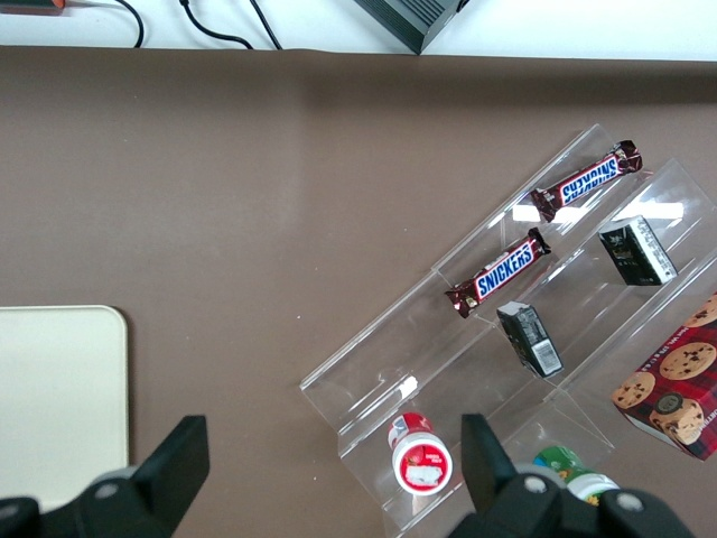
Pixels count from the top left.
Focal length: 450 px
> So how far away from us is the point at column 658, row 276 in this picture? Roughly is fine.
44 cm
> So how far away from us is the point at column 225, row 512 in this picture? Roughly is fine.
60 cm
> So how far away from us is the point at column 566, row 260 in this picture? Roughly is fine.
57 cm
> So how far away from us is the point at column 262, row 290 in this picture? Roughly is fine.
60 cm
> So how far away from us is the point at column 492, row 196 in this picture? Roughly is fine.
61 cm
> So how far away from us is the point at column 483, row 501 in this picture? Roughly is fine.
12 cm
